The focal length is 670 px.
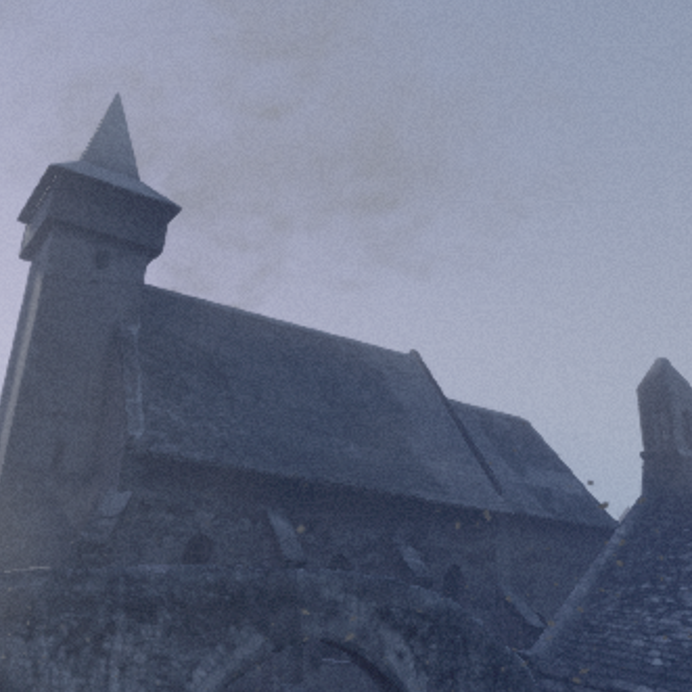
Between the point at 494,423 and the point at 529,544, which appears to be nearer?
the point at 529,544

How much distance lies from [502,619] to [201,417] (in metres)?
11.4

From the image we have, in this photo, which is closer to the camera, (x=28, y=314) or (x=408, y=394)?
(x=28, y=314)

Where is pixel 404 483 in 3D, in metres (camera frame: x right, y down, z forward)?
(1.57, 4.17, 21.46)

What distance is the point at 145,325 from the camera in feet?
66.6

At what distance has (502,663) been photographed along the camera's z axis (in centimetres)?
1592

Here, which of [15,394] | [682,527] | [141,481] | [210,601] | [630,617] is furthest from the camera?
[682,527]

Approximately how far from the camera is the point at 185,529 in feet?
55.2

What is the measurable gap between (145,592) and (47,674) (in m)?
2.02

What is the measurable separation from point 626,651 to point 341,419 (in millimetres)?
9630

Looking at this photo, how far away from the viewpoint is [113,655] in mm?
11504

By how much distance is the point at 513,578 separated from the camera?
2388 centimetres

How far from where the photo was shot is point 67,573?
11531 millimetres

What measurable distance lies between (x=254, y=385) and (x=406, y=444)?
18.8 ft

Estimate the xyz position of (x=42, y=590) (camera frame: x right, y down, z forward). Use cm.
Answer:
(-524, 420, 1107)

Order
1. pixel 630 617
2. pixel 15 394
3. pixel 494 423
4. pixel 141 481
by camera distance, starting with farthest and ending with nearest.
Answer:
1. pixel 494 423
2. pixel 630 617
3. pixel 15 394
4. pixel 141 481

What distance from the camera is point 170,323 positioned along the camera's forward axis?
2115 centimetres

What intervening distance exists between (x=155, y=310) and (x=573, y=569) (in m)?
17.1

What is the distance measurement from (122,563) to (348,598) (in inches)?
213

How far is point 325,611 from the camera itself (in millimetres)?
13884

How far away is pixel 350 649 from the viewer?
14.0 m

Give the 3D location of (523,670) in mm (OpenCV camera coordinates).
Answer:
(3678, 7060, 16176)

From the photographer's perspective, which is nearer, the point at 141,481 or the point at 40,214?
the point at 141,481
